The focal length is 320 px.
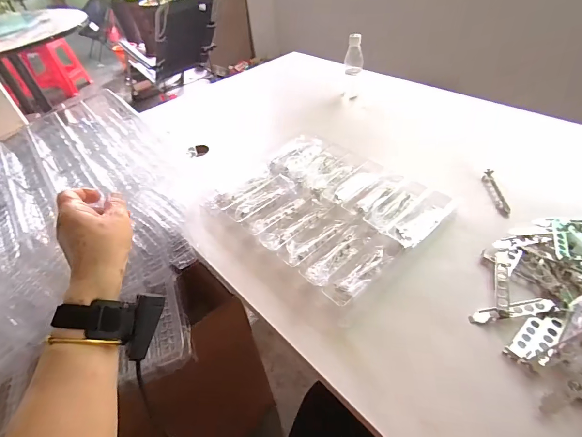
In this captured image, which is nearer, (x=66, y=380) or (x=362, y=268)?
(x=66, y=380)

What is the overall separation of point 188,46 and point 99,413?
2178mm

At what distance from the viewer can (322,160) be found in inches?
28.99

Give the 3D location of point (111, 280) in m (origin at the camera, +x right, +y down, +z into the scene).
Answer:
(-0.181, 0.062, 0.321)

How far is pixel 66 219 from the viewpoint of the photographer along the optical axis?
13.34 inches

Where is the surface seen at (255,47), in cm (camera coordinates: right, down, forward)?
(-26.7, -130.4, 242.9)

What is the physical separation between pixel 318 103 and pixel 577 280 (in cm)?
77.4

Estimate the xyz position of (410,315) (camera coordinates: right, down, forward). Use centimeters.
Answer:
(18.5, 15.0, 49.3)

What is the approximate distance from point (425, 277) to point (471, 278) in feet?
0.226

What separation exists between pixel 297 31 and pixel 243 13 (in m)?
0.428

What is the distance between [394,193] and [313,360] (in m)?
0.373

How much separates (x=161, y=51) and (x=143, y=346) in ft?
6.878

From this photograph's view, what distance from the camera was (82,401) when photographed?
281 millimetres

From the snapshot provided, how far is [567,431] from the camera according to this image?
1.180 feet

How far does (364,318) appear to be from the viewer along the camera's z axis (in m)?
0.485

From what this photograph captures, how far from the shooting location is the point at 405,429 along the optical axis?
0.388 m

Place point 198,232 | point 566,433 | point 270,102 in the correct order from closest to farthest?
point 566,433 → point 198,232 → point 270,102

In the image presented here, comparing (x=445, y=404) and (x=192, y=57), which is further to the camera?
(x=192, y=57)

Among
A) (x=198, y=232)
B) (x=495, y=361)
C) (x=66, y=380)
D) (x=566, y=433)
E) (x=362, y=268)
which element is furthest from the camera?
(x=198, y=232)

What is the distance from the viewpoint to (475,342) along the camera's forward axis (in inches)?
17.49

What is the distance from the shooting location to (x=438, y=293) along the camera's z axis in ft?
1.679

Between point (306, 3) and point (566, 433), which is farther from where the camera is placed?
point (306, 3)

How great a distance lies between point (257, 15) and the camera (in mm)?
2284
